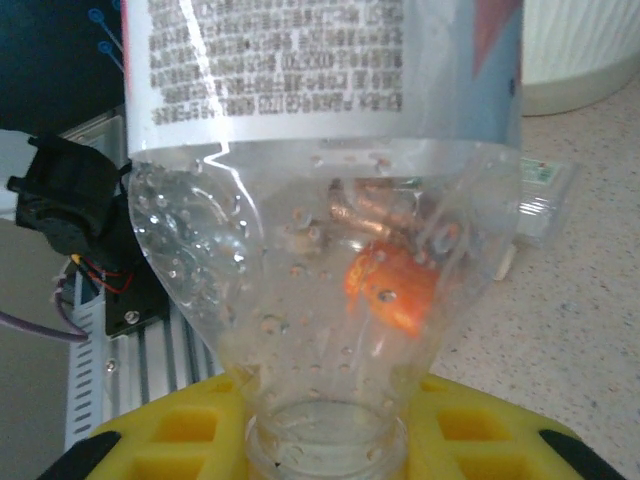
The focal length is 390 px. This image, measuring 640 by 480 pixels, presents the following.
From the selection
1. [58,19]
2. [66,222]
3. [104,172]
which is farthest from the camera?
[58,19]

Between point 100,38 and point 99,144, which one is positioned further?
point 99,144

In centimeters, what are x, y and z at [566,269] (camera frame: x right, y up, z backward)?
(20.1, -2.1, -31.8)

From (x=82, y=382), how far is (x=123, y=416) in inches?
15.73

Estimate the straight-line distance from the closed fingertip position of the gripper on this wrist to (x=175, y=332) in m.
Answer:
0.337

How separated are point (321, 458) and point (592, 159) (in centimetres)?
40.6

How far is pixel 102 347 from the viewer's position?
406mm

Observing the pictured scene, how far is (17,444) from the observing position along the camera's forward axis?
389 millimetres

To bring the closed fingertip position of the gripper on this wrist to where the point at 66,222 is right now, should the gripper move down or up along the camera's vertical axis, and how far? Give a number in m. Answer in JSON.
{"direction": "up", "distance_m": 0.053}

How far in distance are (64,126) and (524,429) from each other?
2.540 feet

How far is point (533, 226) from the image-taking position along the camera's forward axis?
0.994 feet

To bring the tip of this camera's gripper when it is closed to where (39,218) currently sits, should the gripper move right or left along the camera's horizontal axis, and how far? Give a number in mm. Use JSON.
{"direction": "left", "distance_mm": 241}

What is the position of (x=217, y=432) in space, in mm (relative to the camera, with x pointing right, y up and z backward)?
(-17, -31, -63)

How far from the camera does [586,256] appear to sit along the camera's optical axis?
0.319 metres

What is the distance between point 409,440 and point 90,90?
2.364 feet

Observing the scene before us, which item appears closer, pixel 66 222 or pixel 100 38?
pixel 66 222

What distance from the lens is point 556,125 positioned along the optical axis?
391 millimetres

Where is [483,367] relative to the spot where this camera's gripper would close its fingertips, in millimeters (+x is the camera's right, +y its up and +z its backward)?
(123, -60, -206)

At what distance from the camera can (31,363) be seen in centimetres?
43.5

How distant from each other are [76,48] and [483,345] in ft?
2.136

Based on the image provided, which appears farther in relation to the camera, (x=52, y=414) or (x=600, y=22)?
(x=52, y=414)

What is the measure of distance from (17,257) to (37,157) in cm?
28.0

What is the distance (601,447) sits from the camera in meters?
0.256

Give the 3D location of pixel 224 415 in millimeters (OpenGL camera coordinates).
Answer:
(-17, -30, -69)

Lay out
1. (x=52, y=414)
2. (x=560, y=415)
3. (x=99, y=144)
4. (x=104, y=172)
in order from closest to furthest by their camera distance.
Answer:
(x=560, y=415)
(x=104, y=172)
(x=52, y=414)
(x=99, y=144)

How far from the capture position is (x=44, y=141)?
0.336m

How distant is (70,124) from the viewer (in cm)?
64.4
